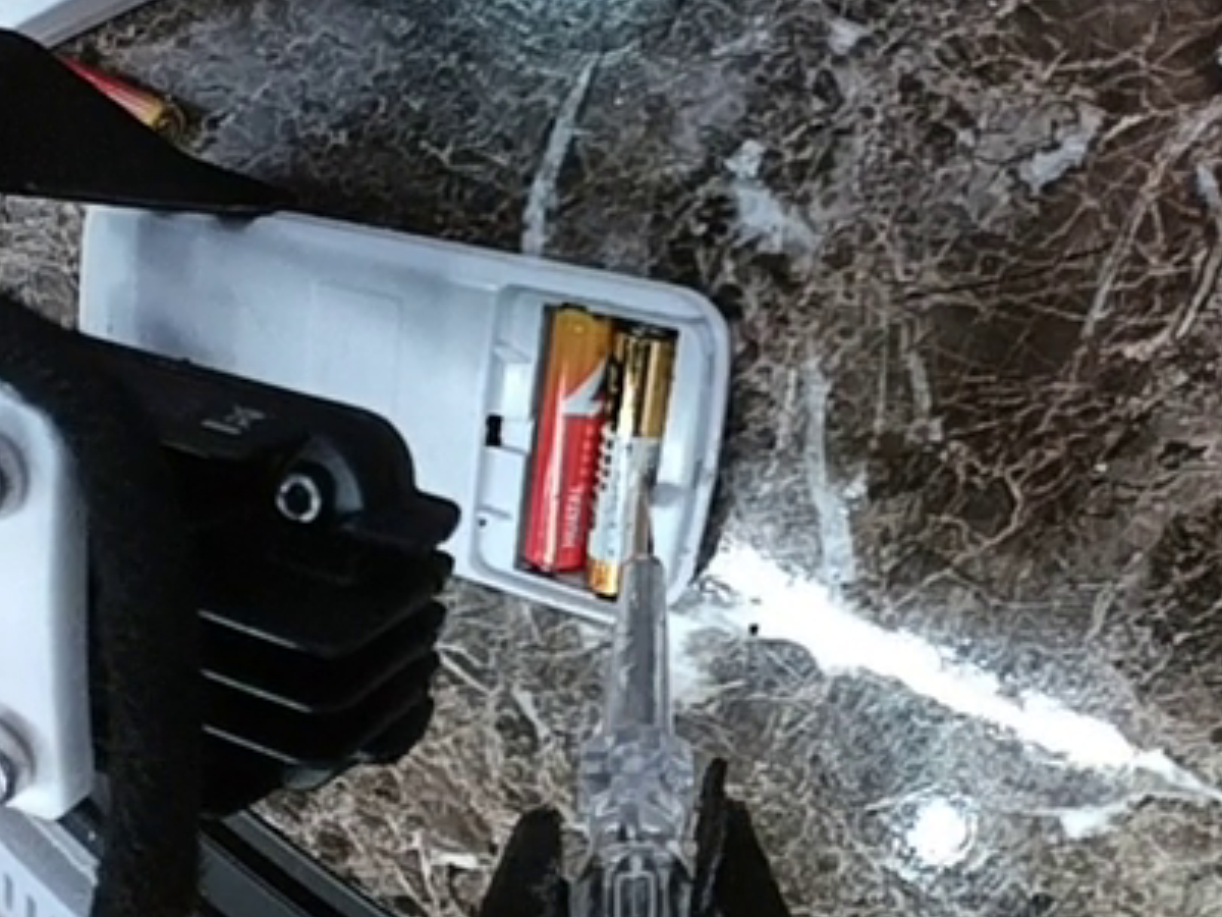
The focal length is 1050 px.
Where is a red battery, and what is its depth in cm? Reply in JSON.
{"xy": [575, 392], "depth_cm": 16.1}
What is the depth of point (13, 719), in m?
0.071
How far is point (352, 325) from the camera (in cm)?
17.0
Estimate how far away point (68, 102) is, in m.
0.126
